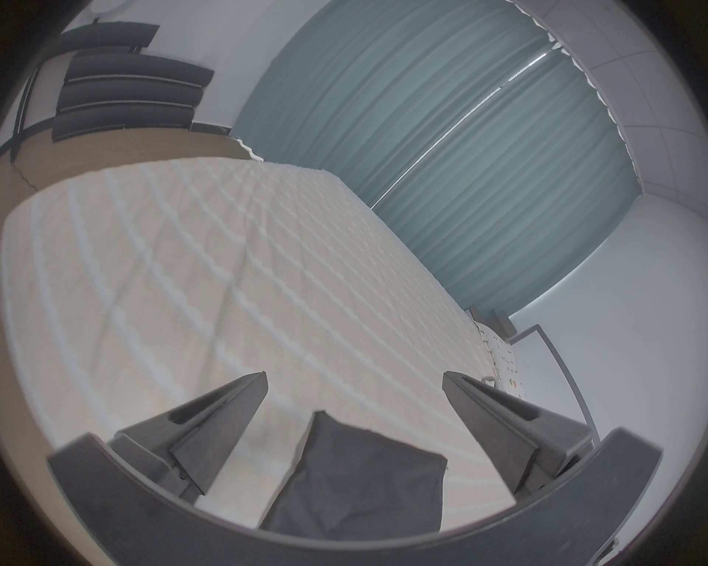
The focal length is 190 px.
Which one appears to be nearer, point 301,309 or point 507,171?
point 301,309

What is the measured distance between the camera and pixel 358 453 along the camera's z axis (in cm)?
19.8

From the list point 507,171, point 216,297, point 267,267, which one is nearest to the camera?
point 216,297

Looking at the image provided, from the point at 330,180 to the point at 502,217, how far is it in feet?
4.44

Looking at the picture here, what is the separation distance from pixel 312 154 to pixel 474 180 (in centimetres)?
131.0

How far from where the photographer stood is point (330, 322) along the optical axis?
35.5 centimetres

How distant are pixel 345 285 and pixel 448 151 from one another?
4.593 feet

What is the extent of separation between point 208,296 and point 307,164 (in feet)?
5.34

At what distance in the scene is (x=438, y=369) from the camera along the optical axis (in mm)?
532

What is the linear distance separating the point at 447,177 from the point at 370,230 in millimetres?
910

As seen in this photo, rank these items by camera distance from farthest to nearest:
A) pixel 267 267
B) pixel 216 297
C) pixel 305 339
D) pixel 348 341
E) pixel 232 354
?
pixel 348 341 > pixel 267 267 > pixel 305 339 > pixel 216 297 > pixel 232 354

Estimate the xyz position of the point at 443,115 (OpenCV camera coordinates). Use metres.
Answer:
(0.652, -1.221, 1.028)

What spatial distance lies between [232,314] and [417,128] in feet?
5.29

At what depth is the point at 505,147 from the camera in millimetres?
1000

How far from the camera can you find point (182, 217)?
9.55 inches

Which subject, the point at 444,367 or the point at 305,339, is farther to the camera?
the point at 444,367

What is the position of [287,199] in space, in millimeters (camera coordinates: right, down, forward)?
(-195, -248, 525)

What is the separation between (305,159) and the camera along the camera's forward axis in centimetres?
143.8

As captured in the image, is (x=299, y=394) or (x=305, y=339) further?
(x=305, y=339)

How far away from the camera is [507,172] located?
1.08m

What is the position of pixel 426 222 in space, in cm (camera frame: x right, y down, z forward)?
(59.1, -49.2, 145.2)

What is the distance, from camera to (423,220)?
4.757 ft

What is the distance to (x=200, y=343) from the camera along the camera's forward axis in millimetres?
181
